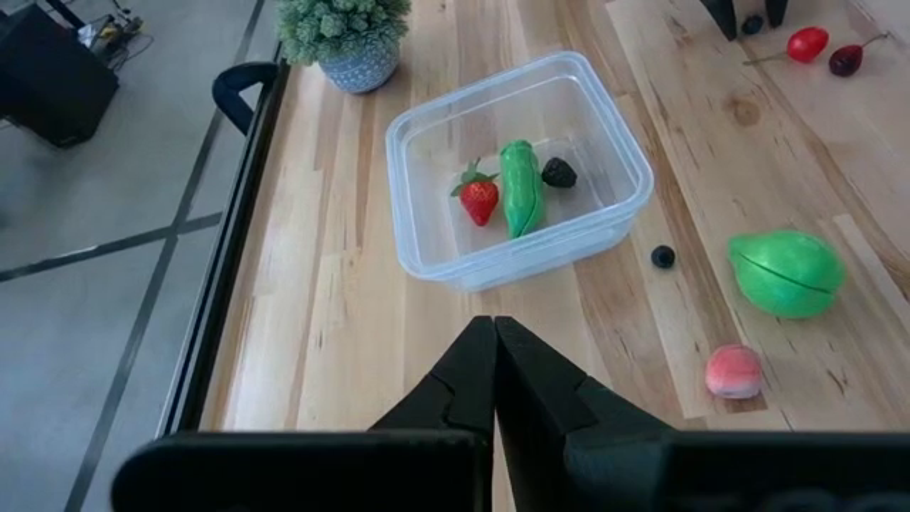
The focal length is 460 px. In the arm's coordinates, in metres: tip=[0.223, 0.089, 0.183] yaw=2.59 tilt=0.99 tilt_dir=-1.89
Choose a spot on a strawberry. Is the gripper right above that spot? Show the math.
Strawberry: pixel (479, 198)
Where the gripper would land: (593, 474)
Error right in the image ~ -0.053 m
Error up in the image ~ 0.200 m
Image right, in the arm's axes = (cos(yaw), sin(yaw)) = (cos(2.59), sin(2.59)) = (-0.852, 0.524)
Image up, in the arm's axes = (-sin(yaw), cos(yaw)) = (-0.524, -0.852)
Move = error right * image right + error up * image up = -0.053 * (-0.852, 0.524) + 0.200 * (-0.524, -0.852) = (-0.060, -0.198) m
Target = tip + move = (0.223, 0.089) + (-0.060, -0.198) = (0.163, -0.109) m
Distance to move = sqrt((-0.060)**2 + (-0.198)**2) = 0.207 m
Lined up (within 0.02 m)? 0.207 >= 0.02, so no
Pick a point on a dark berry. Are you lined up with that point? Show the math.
Dark berry: pixel (559, 172)
Where the gripper would land: (593, 474)
Error right in the image ~ 0.011 m (measured parallel to the ground, though from here the point appears left of the landing spot)
Error up in the image ~ 0.213 m
Image right, in the arm's axes = (cos(yaw), sin(yaw)) = (cos(2.59), sin(2.59)) = (-0.852, 0.524)
Image up, in the arm's axes = (-sin(yaw), cos(yaw)) = (-0.524, -0.852)
Move = error right * image right + error up * image up = 0.011 * (-0.852, 0.524) + 0.213 * (-0.524, -0.852) = (-0.121, -0.176) m
Target = tip + move = (0.223, 0.089) + (-0.121, -0.176) = (0.102, -0.087) m
Distance to move = sqrt((-0.121)**2 + (-0.176)**2) = 0.214 m
Lined up (within 0.02 m)? 0.214 >= 0.02, so no
